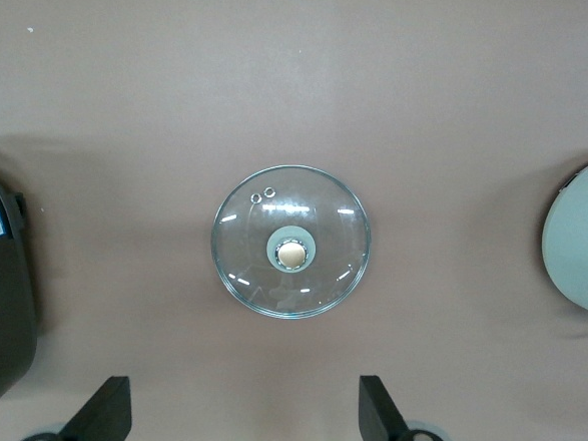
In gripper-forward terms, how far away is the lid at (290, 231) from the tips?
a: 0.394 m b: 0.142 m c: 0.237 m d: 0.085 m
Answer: a
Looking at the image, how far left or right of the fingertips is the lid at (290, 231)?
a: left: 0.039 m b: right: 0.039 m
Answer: b
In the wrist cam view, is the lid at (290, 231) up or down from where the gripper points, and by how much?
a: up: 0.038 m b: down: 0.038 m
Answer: a
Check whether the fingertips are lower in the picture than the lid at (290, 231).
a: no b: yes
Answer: b
